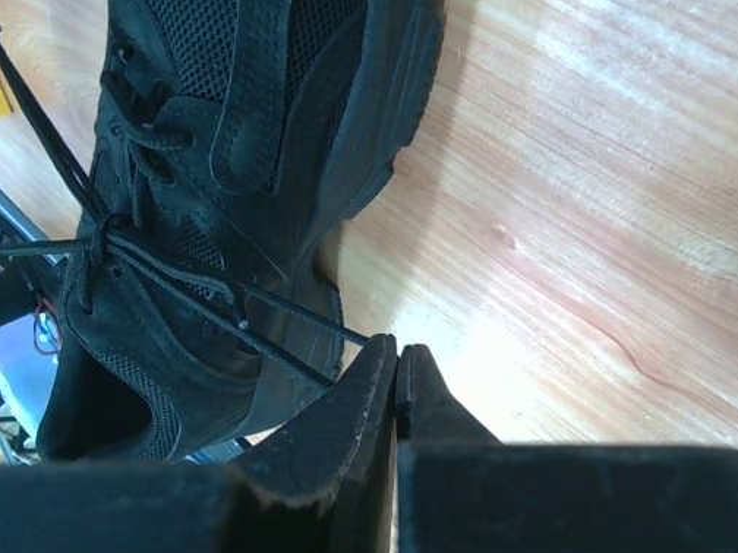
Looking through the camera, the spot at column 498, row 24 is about 17.1 cm away.
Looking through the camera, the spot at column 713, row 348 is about 16.6 cm away.
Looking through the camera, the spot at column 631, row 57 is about 14.9 cm away.
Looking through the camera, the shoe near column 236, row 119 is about 16.6 cm away.
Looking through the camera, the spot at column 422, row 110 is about 20.0 cm away.
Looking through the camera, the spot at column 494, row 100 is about 18.3 cm away.
